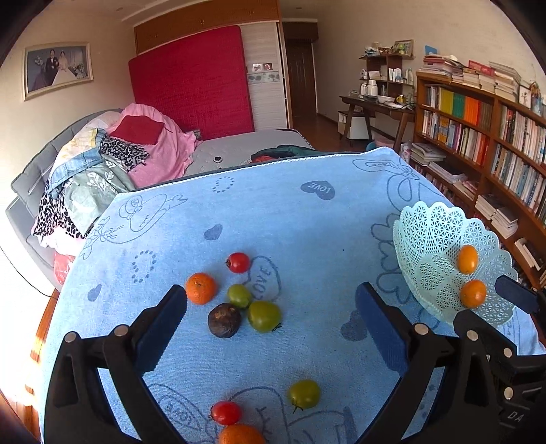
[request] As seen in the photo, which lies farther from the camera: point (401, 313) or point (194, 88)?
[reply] Point (194, 88)
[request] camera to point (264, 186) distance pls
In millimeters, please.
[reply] ~437 millimetres
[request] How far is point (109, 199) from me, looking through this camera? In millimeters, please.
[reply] ~755 millimetres
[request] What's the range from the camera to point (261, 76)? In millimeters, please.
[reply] ~2697 millimetres
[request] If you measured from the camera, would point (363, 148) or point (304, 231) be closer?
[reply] Point (304, 231)
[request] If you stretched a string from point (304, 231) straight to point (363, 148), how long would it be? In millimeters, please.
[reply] ~2779 millimetres
